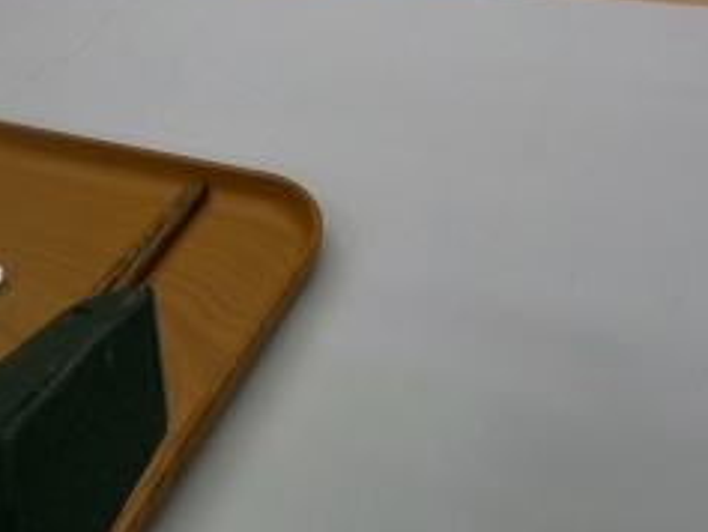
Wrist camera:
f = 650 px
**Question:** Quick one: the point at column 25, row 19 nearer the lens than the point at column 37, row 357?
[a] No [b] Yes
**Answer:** [a] No

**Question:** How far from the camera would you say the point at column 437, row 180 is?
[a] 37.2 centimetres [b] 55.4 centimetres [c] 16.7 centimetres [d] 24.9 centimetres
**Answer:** [d] 24.9 centimetres

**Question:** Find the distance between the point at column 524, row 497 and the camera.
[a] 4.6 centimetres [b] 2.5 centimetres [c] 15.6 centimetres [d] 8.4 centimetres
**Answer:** [c] 15.6 centimetres

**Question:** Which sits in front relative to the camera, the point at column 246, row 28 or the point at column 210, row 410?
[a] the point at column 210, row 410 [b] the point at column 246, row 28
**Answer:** [a] the point at column 210, row 410

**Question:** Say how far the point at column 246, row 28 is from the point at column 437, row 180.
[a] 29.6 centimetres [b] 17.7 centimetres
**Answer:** [b] 17.7 centimetres

